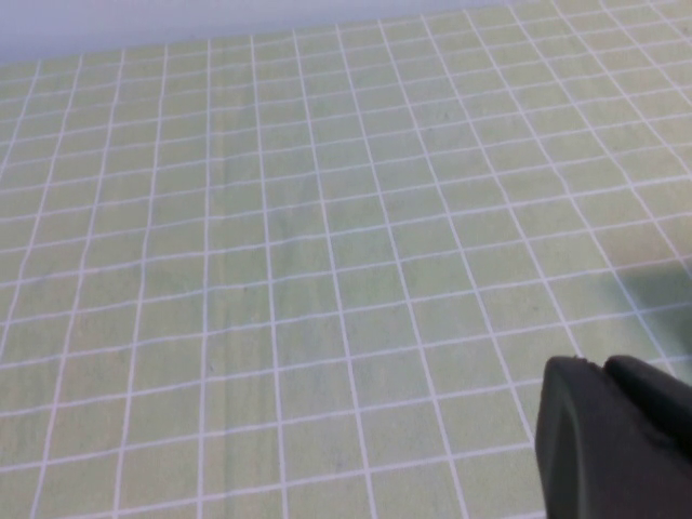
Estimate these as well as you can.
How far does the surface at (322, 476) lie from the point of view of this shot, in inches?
14.8 in

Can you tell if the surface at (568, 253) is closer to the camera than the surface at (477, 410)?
no

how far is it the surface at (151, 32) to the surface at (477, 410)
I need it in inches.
22.8 in

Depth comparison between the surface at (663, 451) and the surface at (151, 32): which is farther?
the surface at (151, 32)

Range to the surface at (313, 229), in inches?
20.3 in

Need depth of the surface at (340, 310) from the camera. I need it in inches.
18.0 in

